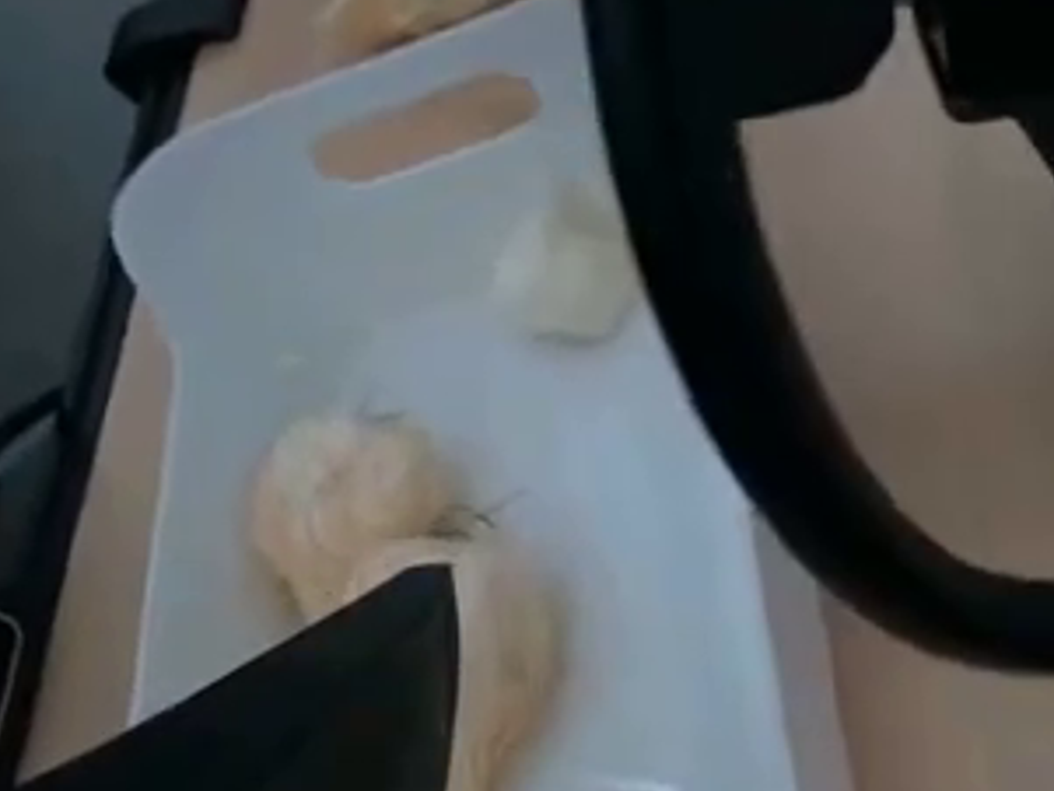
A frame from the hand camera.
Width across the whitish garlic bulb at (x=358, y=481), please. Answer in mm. 44 mm or so.
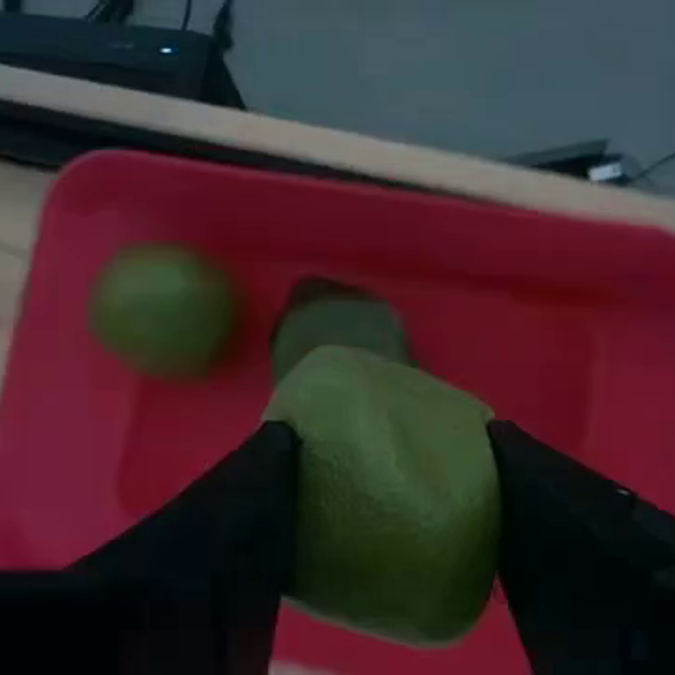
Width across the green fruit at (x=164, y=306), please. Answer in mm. 40 mm or so.
